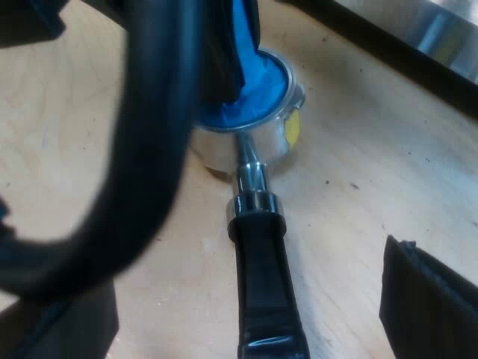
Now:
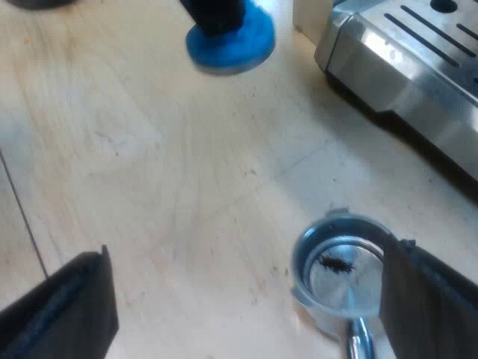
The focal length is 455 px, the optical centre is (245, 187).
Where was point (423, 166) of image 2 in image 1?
[312, 28]
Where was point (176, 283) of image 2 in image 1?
[48, 167]
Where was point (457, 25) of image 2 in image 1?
out of view
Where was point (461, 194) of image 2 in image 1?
[351, 47]
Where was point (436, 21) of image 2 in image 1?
out of view
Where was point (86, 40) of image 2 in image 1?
out of view
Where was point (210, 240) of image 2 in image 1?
[86, 122]
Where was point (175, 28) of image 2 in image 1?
out of view
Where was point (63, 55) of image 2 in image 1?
out of view
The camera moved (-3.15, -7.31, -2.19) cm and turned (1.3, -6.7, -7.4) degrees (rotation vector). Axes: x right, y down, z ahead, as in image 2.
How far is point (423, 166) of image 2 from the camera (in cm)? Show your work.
Same point in image 1: (312, 28)
Lens distortion: small
Corrected for the turn = (312, 28) rotated by (-1.3, 6.7, 7.4) degrees = (387, 49)
Disparity in y = 49 - 166 = -117 px
Pixels from centre = 49 - 187 = -138 px
Depth = (focal length * move down - pixels from centre * move ahead) / disparity = (455 * (-7.31) - (-138) * (-2.19)) / (-117) = (-3326.05 - 302.22) / (-117) = -3628.27 / (-117) = 31.0 cm
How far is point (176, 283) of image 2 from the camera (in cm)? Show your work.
Same point in image 1: (48, 167)
Lens distortion: small
Corrected for the turn = (48, 167) rotated by (-1.3, 6.7, 7.4) degrees = (112, 157)
Disparity in y = 157 - 283 = -126 px
Pixels from centre = 157 - 187 = -30 px
Depth = (focal length * move down - pixels from centre * move ahead) / disparity = (455 * (-7.31) - (-30) * (-2.19)) / (-126) = (-3326.05 - 65.7) / (-126) = -3391.75 / (-126) = 26.9 cm
